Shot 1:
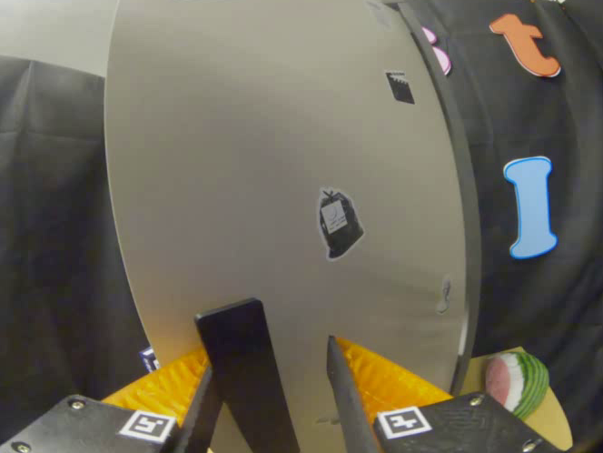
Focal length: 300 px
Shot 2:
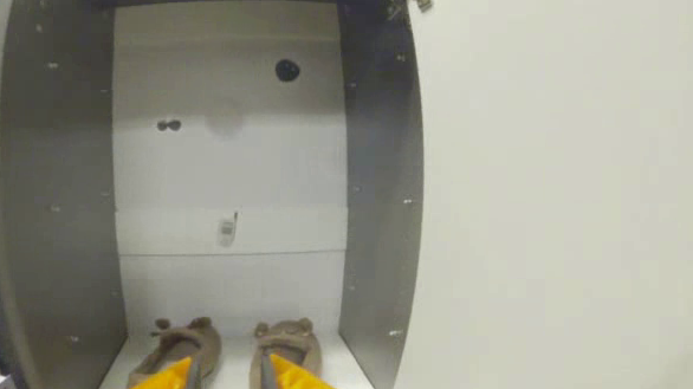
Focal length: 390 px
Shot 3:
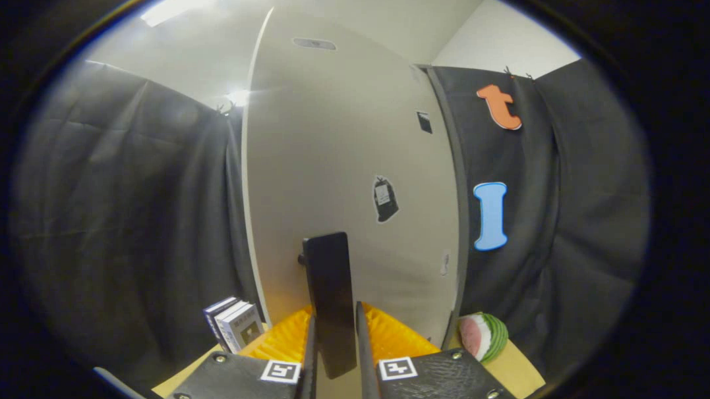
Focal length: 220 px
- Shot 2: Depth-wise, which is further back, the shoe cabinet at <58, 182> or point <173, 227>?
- point <173, 227>
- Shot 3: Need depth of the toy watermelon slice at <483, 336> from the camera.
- 0.443 m
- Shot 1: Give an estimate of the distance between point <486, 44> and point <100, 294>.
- 1.392 m
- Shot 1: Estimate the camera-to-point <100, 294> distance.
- 0.719 m
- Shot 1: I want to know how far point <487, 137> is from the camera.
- 0.618 m
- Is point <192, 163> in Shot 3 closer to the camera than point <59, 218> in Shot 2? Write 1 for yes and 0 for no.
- 0
